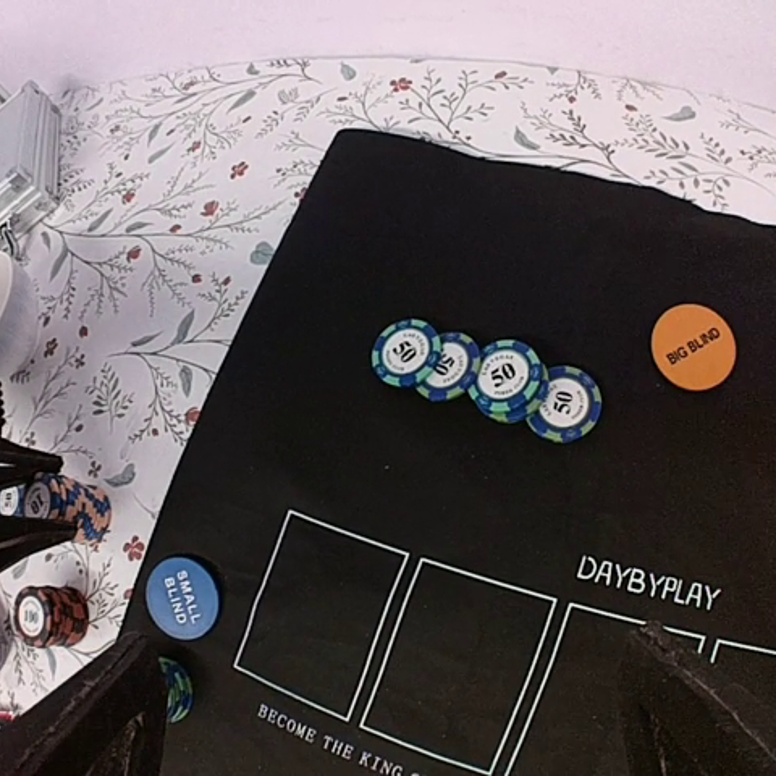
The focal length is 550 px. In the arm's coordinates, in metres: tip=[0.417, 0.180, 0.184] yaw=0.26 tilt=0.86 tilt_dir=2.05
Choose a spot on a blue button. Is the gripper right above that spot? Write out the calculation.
Blue button: pixel (181, 594)
Going straight down, the gripper lands at: (481, 623)
Offset right in the picture ≈ -0.165 m
Offset up in the picture ≈ 0.014 m
Picture right, in the arm's axes = (cos(yaw), sin(yaw)) = (cos(0.26), sin(0.26)) = (0.966, 0.257)
Picture up, in the arm's axes = (-sin(yaw), cos(yaw)) = (-0.257, 0.966)
Move = offset right × picture right + offset up × picture up = -0.165 × (0.966, 0.257) + 0.014 × (-0.257, 0.966) = (-0.163, -0.029) m
Target = tip + move = (0.417, 0.180) + (-0.163, -0.029) = (0.254, 0.151) m
Distance to move = √((-0.163)² + (-0.029)²) = 0.166 m
Lined up (within 0.02 m)? 0.166 ≥ 0.02, so no
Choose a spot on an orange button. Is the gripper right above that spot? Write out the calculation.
Orange button: pixel (692, 338)
Going straight down, the gripper lands at: (481, 623)
Offset right in the picture ≈ 0.126 m
Offset up in the picture ≈ 0.133 m
Picture right, in the arm's axes = (cos(yaw), sin(yaw)) = (cos(0.26), sin(0.26)) = (0.966, 0.257)
Picture up, in the arm's axes = (-sin(yaw), cos(yaw)) = (-0.257, 0.966)
Move = offset right × picture right + offset up × picture up = 0.126 × (0.966, 0.257) + 0.133 × (-0.257, 0.966) = (0.088, 0.161) m
Target = tip + move = (0.417, 0.180) + (0.088, 0.161) = (0.505, 0.341) m
Distance to move = √(0.088² + 0.161²) = 0.183 m
Lined up (within 0.02 m)? 0.183 ≥ 0.02, so no
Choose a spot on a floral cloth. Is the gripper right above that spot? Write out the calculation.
Floral cloth: pixel (189, 165)
Going straight down, the gripper lands at: (481, 623)
Offset right in the picture ≈ -0.212 m
Offset up in the picture ≈ 0.353 m
Picture right, in the arm's axes = (cos(yaw), sin(yaw)) = (cos(0.26), sin(0.26)) = (0.966, 0.257)
Picture up, in the arm's axes = (-sin(yaw), cos(yaw)) = (-0.257, 0.966)
Move = offset right × picture right + offset up × picture up = -0.212 × (0.966, 0.257) + 0.353 × (-0.257, 0.966) = (-0.296, 0.287) m
Target = tip + move = (0.417, 0.180) + (-0.296, 0.287) = (0.121, 0.467) m
Distance to move = √((-0.296)² + 0.287²) = 0.412 m
Lined up (within 0.02 m)? 0.412 ≥ 0.02, so no
